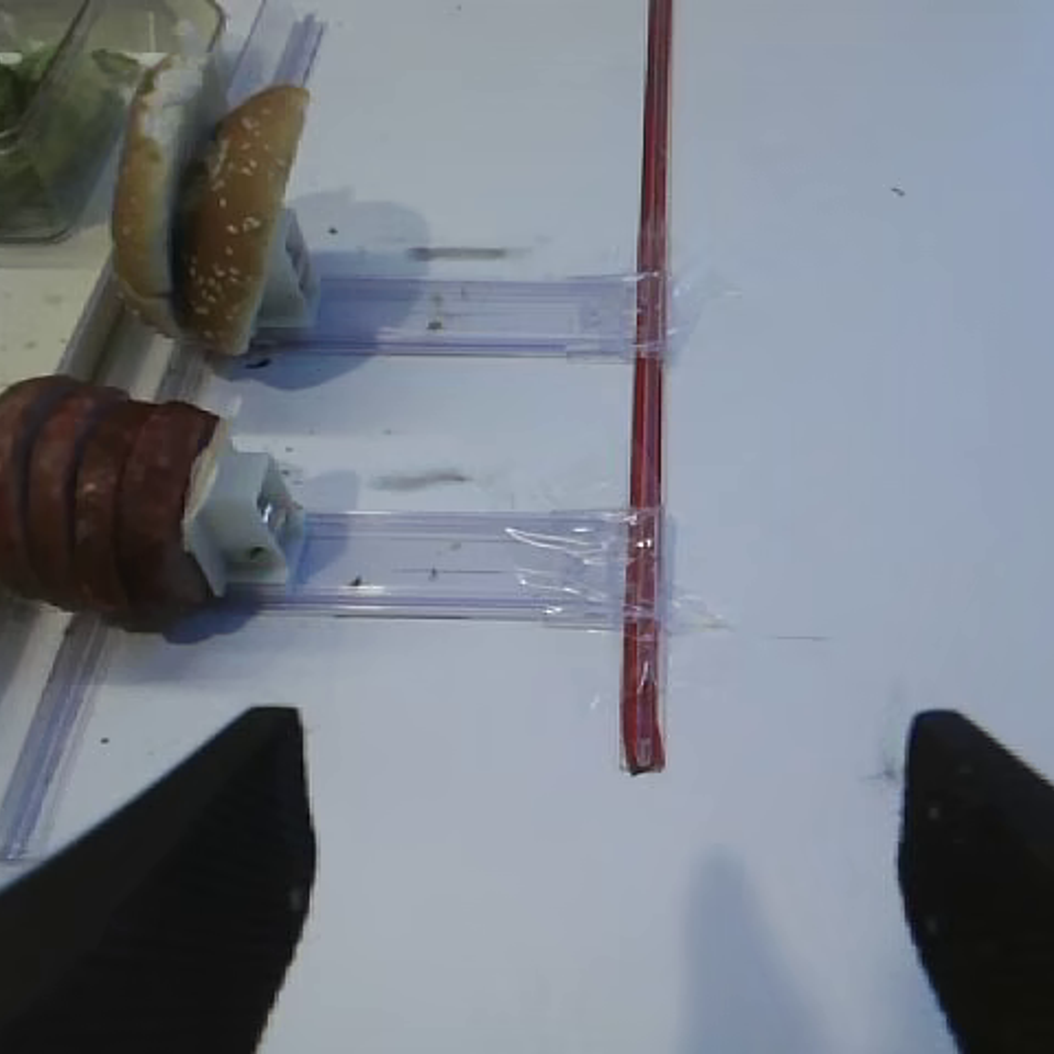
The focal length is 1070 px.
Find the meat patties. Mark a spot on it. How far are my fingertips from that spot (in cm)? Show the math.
Where the fingertips would meet: at (606, 790), depth ≈ 11.9 cm
Meat patties: at (84, 503), depth ≈ 26.8 cm
Ahead = object depth − fingertip depth = 26.8 − 11.9 = 14.9 cm
Right of the fingertips ≈ -13.0 cm
Down from the fingertips ≈ -3.0 cm
Total distance = √(ahead² + right² + down²) = √(14.9² + (-13.0)² + (-3.0)²) = 20.0 cm
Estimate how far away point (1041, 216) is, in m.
0.416
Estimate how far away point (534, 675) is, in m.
0.301
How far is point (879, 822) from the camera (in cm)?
27.6
